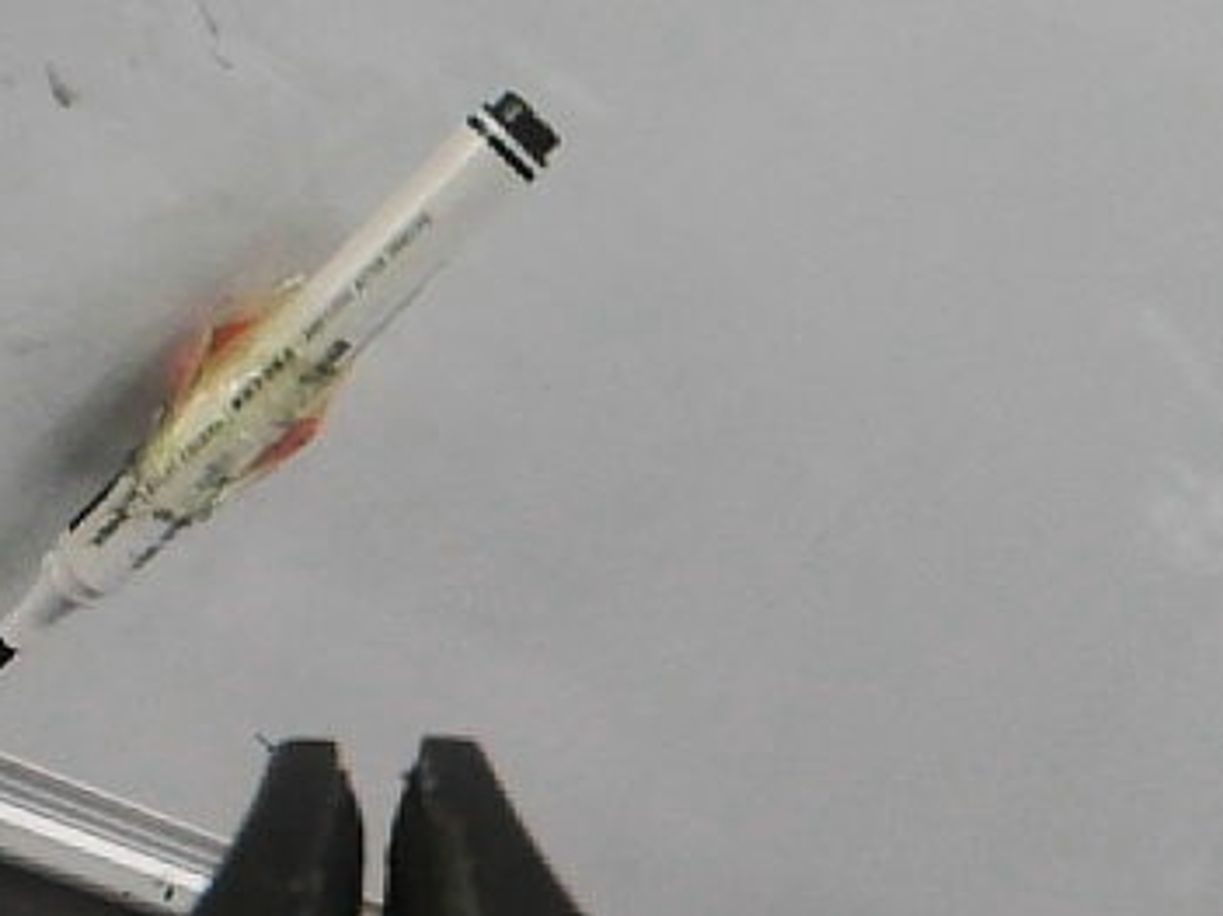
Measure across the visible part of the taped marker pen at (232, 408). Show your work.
True size: about 11.4 cm
Edge pixels: (38, 570), (554, 140)
Apparent size = sqrt((554 - 38)^2 + (570 - 140)^2) = 672 px
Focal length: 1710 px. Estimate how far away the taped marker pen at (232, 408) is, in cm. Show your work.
Depth = focal length * true size / apparent size = 1710 * 11.4 / 672 = 29.0 cm
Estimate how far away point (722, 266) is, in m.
0.33
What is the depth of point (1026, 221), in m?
0.34
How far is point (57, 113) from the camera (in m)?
0.28
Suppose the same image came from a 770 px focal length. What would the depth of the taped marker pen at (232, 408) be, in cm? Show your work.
Depth = focal length * true size / apparent size = 770 * 11.4 / 672 = 13.1 cm
